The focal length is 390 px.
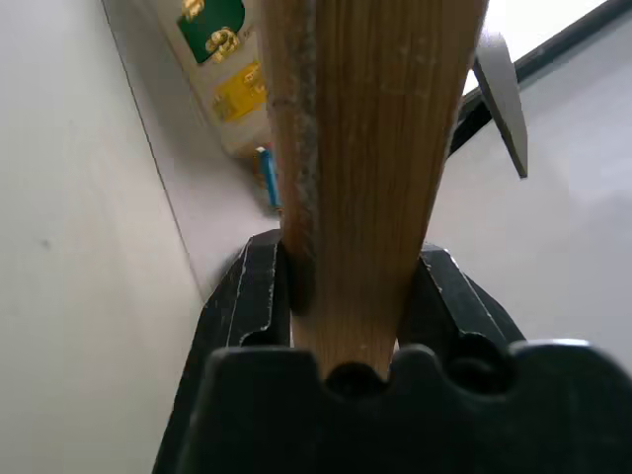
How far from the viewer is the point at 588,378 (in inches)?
2.11

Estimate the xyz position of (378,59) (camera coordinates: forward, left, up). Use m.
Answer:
(0.061, -0.011, 0.028)

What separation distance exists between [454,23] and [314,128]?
2.6cm

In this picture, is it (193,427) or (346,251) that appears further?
(346,251)

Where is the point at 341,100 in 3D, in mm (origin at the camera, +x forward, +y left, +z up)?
(64, -5, 22)

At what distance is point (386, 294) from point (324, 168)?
0.033m

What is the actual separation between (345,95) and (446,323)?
42mm

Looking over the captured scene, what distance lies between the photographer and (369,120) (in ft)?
0.211

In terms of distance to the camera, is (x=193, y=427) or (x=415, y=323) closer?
(x=193, y=427)

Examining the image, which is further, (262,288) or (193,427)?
(262,288)

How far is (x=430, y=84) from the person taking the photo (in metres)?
0.062

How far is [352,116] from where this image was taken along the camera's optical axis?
0.211 ft

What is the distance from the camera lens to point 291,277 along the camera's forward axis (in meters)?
0.085

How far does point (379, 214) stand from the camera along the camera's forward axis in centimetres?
7.1

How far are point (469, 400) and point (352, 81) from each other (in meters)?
0.051

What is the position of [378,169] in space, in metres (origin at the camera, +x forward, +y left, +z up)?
(0.066, -0.012, 0.011)

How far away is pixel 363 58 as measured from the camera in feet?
0.200

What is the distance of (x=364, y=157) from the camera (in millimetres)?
66

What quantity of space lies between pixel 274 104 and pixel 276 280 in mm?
32

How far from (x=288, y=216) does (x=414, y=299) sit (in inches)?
1.28

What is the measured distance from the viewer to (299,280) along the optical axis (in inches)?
3.28
